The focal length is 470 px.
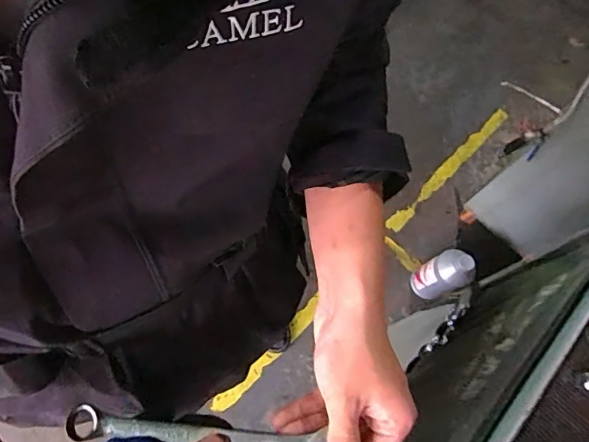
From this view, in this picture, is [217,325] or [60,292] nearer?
[60,292]

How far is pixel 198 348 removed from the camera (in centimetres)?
40.8

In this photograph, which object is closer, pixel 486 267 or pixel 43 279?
pixel 43 279

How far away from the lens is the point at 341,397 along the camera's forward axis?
0.342 meters

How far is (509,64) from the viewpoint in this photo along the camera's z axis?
1858 millimetres

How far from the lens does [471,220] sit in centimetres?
153.9

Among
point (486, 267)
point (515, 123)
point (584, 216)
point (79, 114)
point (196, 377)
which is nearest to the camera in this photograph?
point (79, 114)

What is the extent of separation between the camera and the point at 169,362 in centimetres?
39.1

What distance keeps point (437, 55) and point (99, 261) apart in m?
1.708

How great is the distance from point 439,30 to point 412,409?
1.637m

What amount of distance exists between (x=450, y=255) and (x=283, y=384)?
56.7 cm

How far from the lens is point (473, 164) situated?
1.666 m

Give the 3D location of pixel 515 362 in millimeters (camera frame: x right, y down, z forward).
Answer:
(191, 124, 449)

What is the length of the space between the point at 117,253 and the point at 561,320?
0.384 m

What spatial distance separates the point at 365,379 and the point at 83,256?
21.1cm

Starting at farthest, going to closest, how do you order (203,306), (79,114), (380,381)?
(203,306)
(380,381)
(79,114)

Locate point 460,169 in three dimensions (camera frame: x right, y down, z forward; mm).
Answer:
(544, -175, 1654)

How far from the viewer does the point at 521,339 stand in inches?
18.27

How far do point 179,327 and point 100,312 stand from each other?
0.348 feet

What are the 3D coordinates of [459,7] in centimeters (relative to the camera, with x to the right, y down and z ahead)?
(55.7, -73.7, 167.7)

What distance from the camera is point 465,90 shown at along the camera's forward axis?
172.9 centimetres

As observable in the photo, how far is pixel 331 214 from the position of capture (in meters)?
0.379

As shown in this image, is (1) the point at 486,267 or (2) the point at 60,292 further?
(1) the point at 486,267
